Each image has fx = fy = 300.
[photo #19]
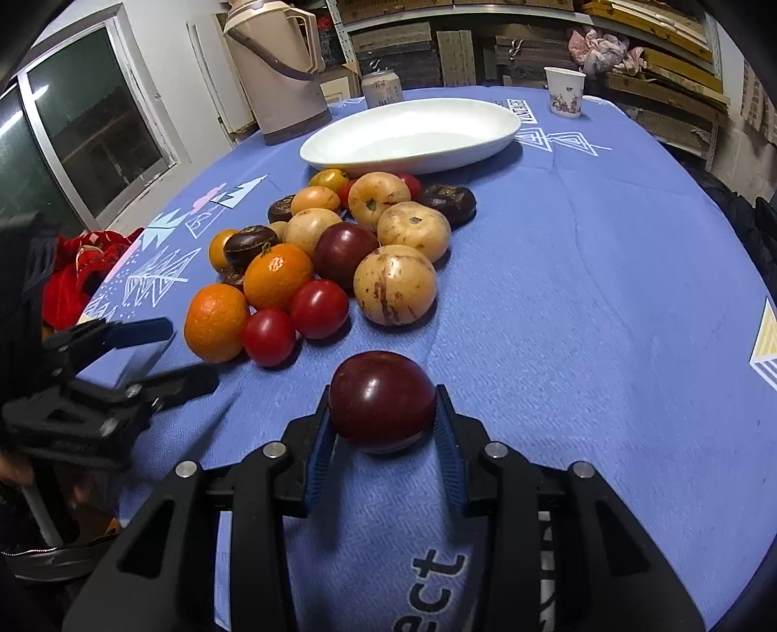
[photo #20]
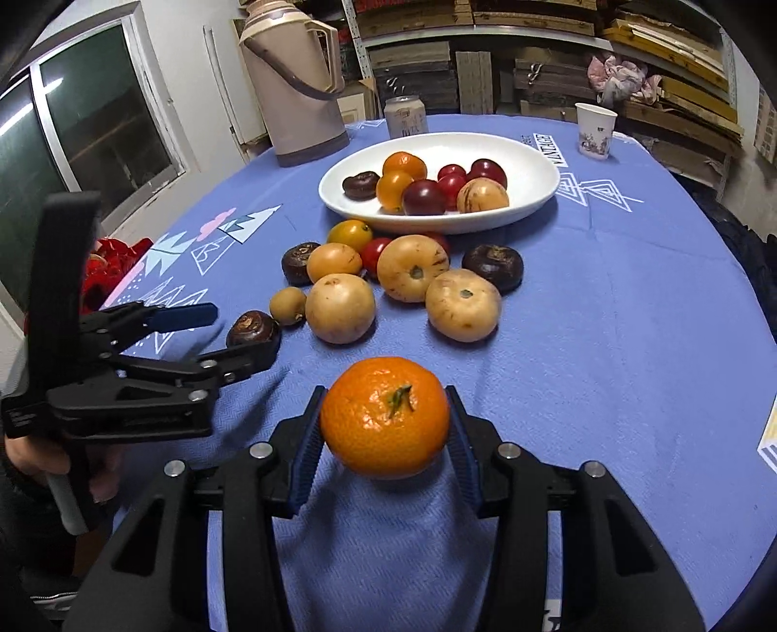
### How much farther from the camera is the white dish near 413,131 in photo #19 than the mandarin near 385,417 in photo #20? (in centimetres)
25.2

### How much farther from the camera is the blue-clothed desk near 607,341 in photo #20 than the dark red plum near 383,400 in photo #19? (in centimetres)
5.6

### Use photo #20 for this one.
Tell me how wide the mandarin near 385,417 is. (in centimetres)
4.6

